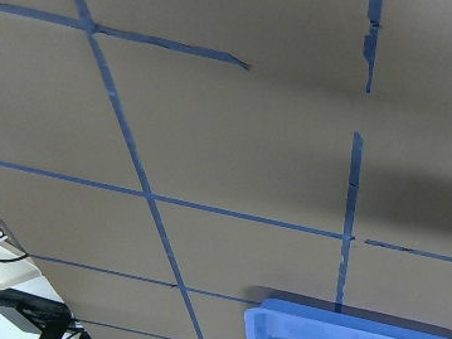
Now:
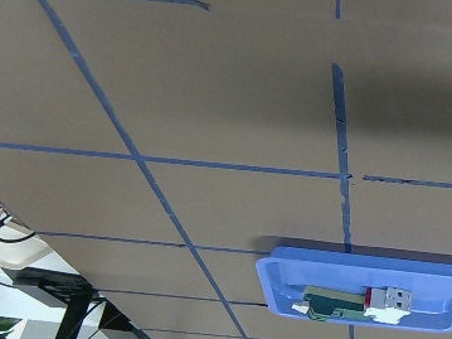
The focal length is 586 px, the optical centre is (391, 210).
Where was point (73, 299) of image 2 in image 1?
[48, 326]
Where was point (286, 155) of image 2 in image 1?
[294, 211]
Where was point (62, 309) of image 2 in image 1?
[35, 335]
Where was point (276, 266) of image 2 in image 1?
[264, 317]
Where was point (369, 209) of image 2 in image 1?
[366, 272]
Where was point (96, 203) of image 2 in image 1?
[97, 234]
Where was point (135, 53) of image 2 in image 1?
[169, 99]
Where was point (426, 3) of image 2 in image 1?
[451, 90]
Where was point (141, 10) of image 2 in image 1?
[184, 62]
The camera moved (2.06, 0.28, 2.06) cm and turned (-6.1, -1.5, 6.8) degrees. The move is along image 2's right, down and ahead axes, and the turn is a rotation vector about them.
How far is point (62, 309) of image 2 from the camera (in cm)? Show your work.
Match in image 1: (35, 335)
Lens distortion: small
With the camera's turn undone = (35, 335) rotated by (6.1, 1.5, -6.8) degrees = (75, 308)
Shift in x = 75 - 62 = 13 px
Pixels from centre = 75 - 391 = -316 px
Depth = (focal length · move right - pixels from centre · move ahead) / shift = (586 · 2.06 - (-316) · 2.06) / 13 = (1207.16 - (-650.96)) / 13 = 1858.12 / 13 = 142.9 cm
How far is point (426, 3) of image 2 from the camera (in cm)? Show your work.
Match in image 1: (451, 90)
Lens distortion: small
With the camera's turn undone = (451, 90) rotated by (6.1, 1.5, -6.8) degrees = (450, 16)
Shift in x = 450 - 426 = 24 px
Pixels from centre = 450 - 391 = 59 px
Depth = (focal length · move right - pixels from centre · move ahead) / shift = (586 · 2.06 - 59 · 2.06) / 24 = (1207.16 - 121.54) / 24 = 1085.62 / 24 = 45.2 cm
